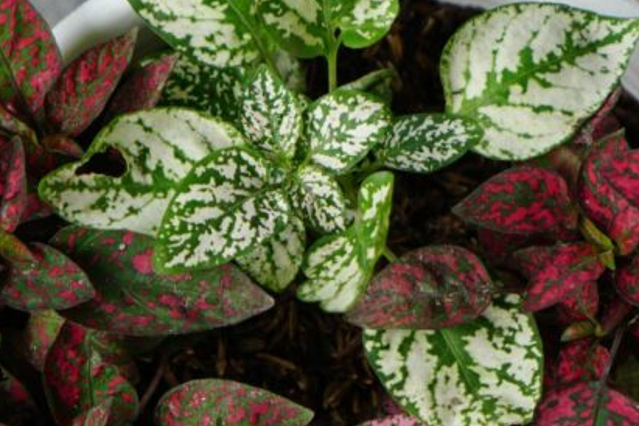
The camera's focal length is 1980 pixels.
how long is the thing, the red spotted leaf seen at <151, 288>
Tell me briefly. Best guess, 5.3 centimeters.
Width of the red spotted leaf seen at <151, 288> please. Tell me briefly. 2.2 centimeters
Estimate how far the red spotted leaf seen at <151, 288> lies from the green and white variegated leaf seen at <534, 73> in the physical scene. Tell me briefly. Approximately 10.3 centimeters.
